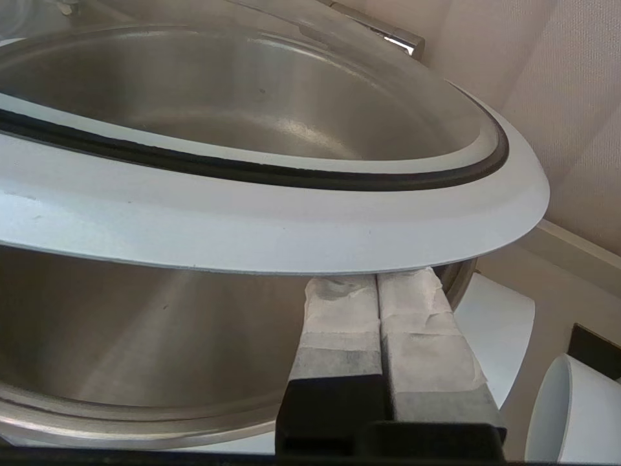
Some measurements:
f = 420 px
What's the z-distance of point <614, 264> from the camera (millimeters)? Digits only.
366

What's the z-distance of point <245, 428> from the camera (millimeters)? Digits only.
136

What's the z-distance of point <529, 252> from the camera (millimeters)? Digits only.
400

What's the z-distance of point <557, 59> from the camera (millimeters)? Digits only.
310

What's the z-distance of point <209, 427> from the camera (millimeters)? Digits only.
135

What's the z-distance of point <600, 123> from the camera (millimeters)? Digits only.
318

